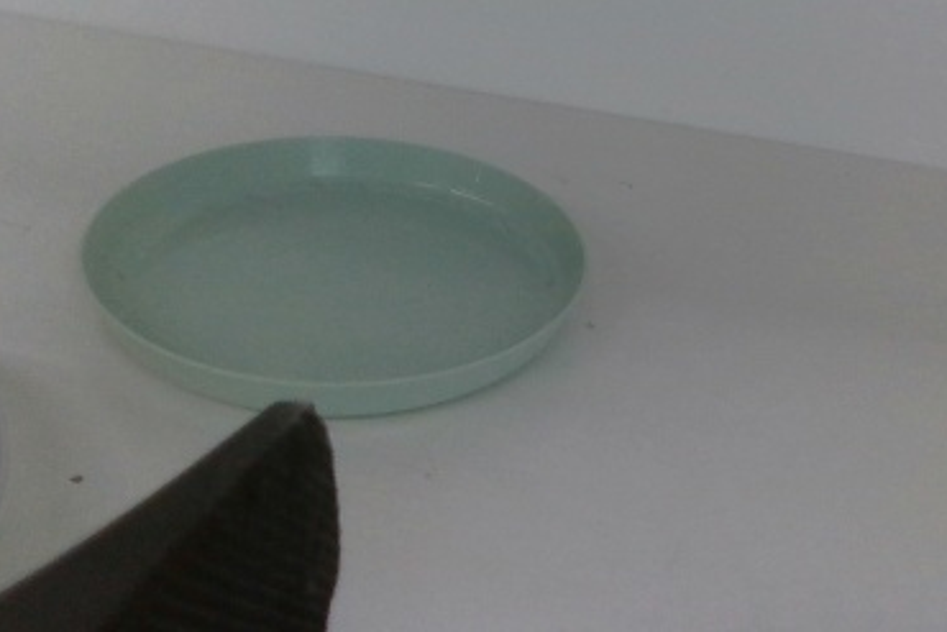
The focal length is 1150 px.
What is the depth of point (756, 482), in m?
0.375
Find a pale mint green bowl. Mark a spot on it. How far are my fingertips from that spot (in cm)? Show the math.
Where the fingertips would meet: at (686, 489), depth ≈ 11.9 cm
Pale mint green bowl: at (339, 272), depth ≈ 45.5 cm
Forward = object depth - fingertip depth = 45.5 - 11.9 = 33.6 cm
Right of the fingertips ≈ -11.6 cm
Down from the fingertips ≈ 0.5 cm
Distance = sqrt(forward^2 + right^2 + down^2) = sqrt(33.6^2 + (-11.6)^2 + 0.5^2) = 35.5 cm
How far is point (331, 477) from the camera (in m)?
0.116
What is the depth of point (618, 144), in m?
0.612
